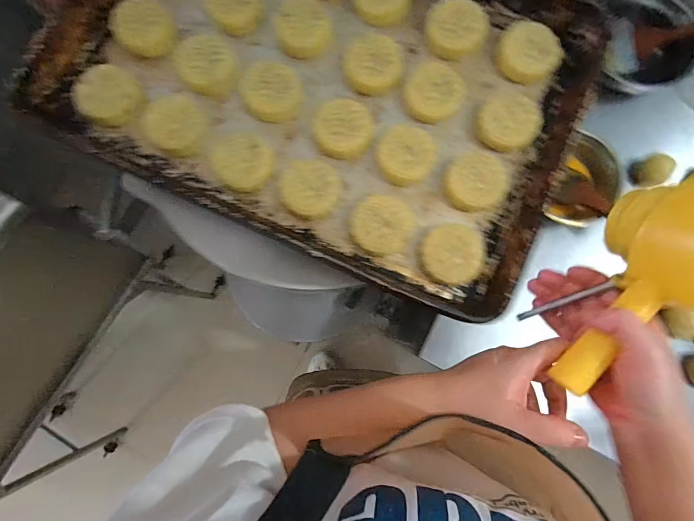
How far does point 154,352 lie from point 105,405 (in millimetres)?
242

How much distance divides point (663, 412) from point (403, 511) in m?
0.208

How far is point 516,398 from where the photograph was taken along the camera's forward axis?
299 mm

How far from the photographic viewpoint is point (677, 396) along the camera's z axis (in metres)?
0.257

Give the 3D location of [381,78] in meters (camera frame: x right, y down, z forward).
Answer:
(0.042, -0.221, 0.429)

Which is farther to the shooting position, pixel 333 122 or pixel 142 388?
pixel 142 388

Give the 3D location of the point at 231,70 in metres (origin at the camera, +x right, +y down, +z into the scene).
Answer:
(-0.141, -0.232, 0.432)

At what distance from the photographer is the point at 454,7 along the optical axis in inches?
16.76

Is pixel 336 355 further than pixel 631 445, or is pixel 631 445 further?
pixel 336 355

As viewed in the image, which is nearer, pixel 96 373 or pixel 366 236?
pixel 366 236

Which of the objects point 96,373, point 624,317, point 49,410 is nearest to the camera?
point 624,317

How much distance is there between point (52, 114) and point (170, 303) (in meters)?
1.089

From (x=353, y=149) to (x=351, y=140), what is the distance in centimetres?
1.0

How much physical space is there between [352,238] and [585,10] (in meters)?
0.387

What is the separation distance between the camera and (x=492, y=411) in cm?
29.9

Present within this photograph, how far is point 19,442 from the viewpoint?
2.679 feet

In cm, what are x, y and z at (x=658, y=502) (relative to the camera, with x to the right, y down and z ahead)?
(23.6, 18.4, 26.8)

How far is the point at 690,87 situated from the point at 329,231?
73.6 centimetres

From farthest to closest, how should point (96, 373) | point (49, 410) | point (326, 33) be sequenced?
1. point (96, 373)
2. point (49, 410)
3. point (326, 33)

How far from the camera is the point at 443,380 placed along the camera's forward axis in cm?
32.5

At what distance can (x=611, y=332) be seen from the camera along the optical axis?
277mm

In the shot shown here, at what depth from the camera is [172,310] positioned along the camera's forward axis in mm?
1403

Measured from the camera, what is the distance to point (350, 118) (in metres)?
0.415
